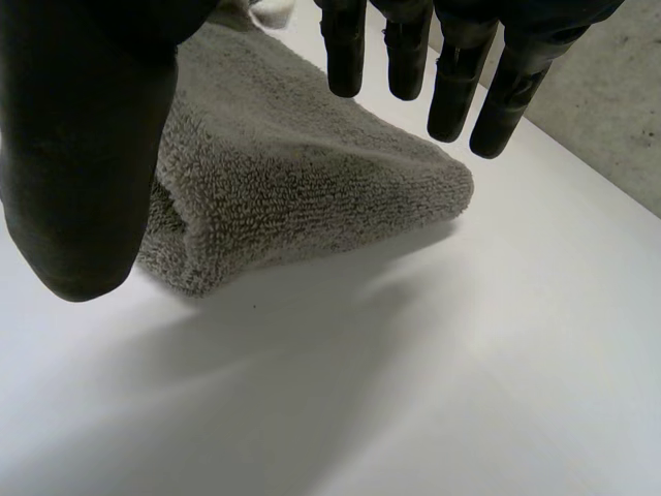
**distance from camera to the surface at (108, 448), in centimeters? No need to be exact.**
12 centimeters

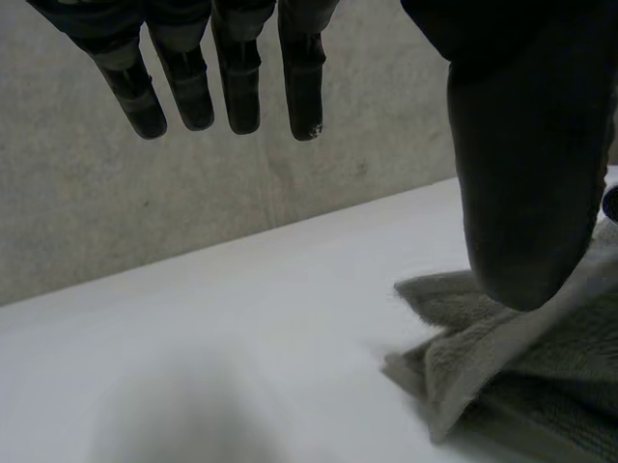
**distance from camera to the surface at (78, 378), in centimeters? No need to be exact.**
33 centimeters

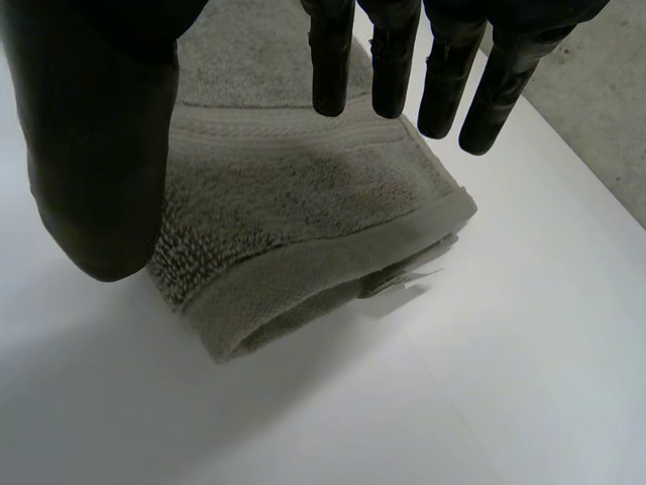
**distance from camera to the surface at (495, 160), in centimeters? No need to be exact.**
37 centimeters

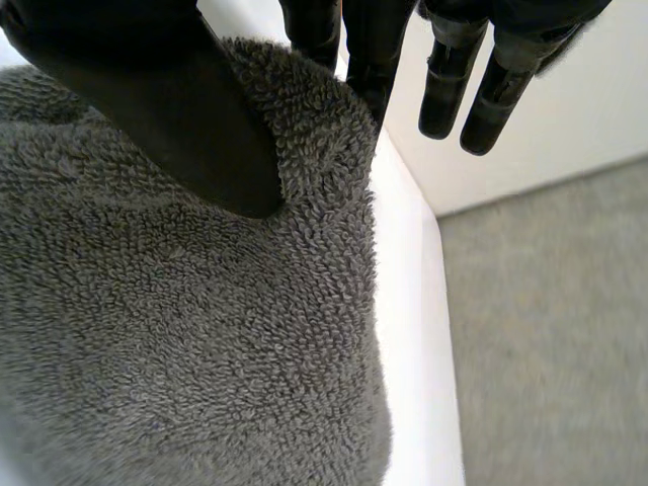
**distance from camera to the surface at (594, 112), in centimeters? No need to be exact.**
71 centimeters

